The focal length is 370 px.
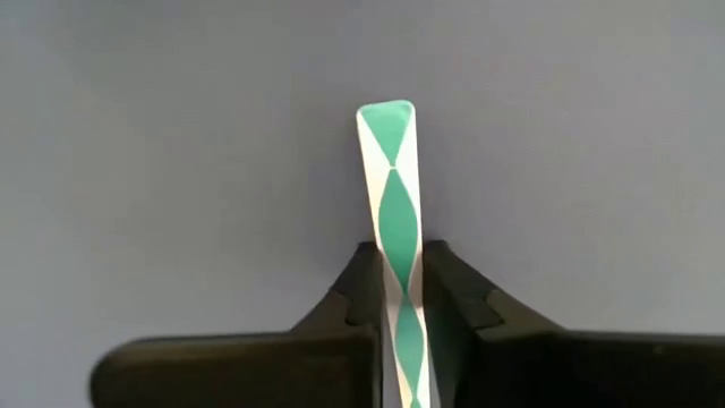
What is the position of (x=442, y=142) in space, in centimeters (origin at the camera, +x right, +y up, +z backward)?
(2.4, 1.8, -10.8)

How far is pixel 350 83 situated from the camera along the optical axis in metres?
0.10

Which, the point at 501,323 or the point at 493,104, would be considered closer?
the point at 501,323

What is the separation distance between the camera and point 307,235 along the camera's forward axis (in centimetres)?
11.5

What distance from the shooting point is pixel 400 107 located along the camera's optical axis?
100 millimetres

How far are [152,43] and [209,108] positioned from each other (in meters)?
0.02

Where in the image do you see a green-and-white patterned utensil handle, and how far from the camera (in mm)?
(392, 170), 103 mm

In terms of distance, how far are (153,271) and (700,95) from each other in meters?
0.17

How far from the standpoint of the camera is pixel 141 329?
125 millimetres

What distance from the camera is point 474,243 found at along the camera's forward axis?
0.11m

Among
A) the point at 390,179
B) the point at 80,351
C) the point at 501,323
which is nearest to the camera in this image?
the point at 501,323

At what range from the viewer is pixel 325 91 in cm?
10.5

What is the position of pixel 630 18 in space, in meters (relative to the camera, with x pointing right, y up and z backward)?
(0.073, 0.050, -0.098)

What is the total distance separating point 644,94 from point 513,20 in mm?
43

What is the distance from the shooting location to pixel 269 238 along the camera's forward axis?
0.381 ft

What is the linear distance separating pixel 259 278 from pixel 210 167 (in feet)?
0.13

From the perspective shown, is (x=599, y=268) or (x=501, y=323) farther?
(x=599, y=268)

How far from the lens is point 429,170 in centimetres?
11.0
